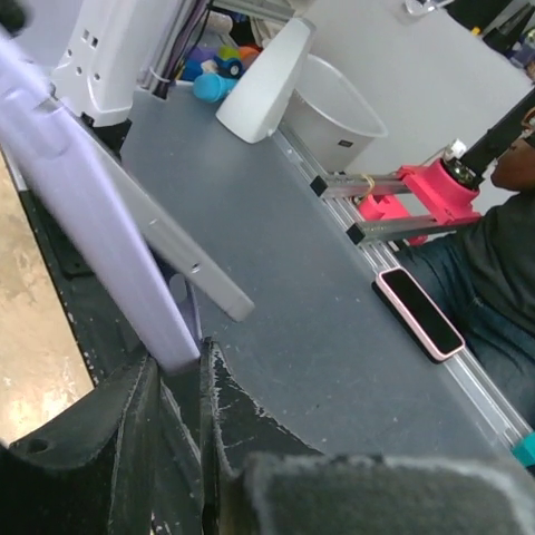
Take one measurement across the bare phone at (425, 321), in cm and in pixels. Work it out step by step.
Actual span ~ 15.4 cm
Opposite edges: (384, 271), (452, 354)
Span in pixels = sqrt((452 - 384)**2 + (354 - 271)**2) = 107 px
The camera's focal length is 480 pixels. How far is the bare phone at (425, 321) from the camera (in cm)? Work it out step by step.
Distance from the camera = focal length * actual span / span in pixels = 480 * 15.4 / 107 = 69.1 cm
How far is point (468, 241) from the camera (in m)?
0.962
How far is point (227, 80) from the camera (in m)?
0.860
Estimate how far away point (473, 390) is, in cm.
68.7
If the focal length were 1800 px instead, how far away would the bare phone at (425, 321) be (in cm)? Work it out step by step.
Distance from the camera = focal length * actual span / span in pixels = 1800 * 15.4 / 107 = 259.1 cm
